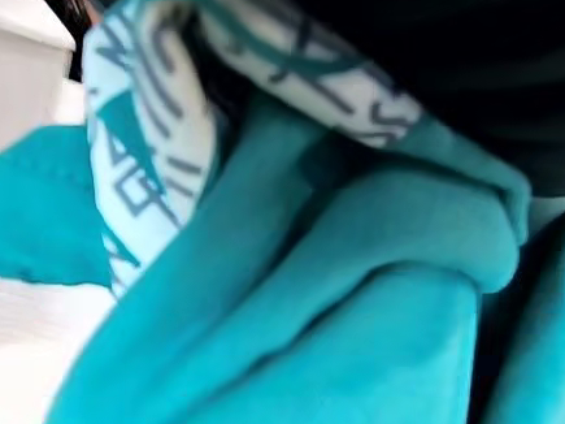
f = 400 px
- pixel (190, 230) distance to camera: 6 centimeters
- distance from pixel (252, 206) to pixel (430, 120): 3 centimeters
- camera range to pixel (430, 120): 6 centimeters
